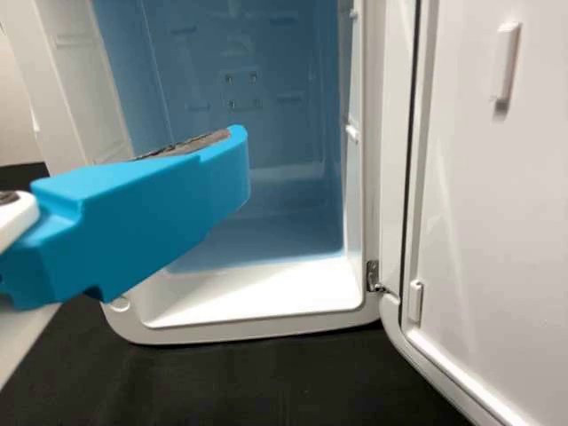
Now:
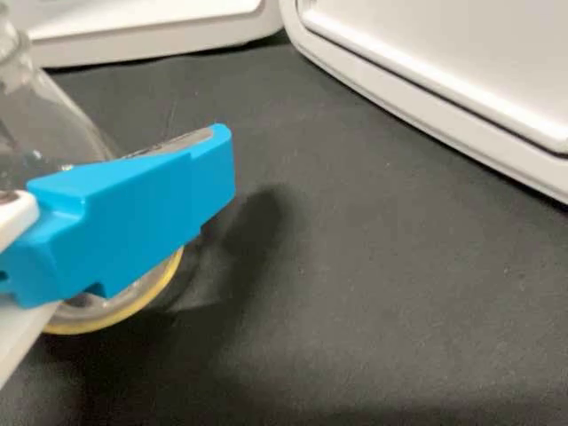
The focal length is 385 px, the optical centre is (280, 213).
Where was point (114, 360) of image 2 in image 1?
out of view
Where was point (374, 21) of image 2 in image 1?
[482, 375]
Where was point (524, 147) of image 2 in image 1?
out of view
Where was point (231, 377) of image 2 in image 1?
out of view
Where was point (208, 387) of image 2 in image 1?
out of view
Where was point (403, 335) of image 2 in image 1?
out of view
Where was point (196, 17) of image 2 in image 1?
[305, 311]
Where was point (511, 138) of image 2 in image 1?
out of view
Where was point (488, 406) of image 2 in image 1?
out of view
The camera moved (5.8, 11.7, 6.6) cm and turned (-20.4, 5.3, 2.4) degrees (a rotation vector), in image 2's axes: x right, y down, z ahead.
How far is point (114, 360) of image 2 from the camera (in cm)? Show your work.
Same point in image 1: out of view, so can't triangulate
Estimated depth ~ 16.2 cm
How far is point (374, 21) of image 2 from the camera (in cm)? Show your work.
Same point in image 1: (482, 375)
Lens distortion: small
Corrected for the turn = (482, 375) rotated by (20.4, -5.3, -2.4) degrees = (429, 219)
Shift in y = 219 - 21 = 198 px
Pixels from centre = 219 - 213 = 6 px
Depth = (focal length * move down - pixels from centre * move ahead) / shift = (385 * 11.7 - 6 * 6.6) / 198 = (4504.5 - 39.6) / 198 = 4464.9 / 198 = 22.5 cm
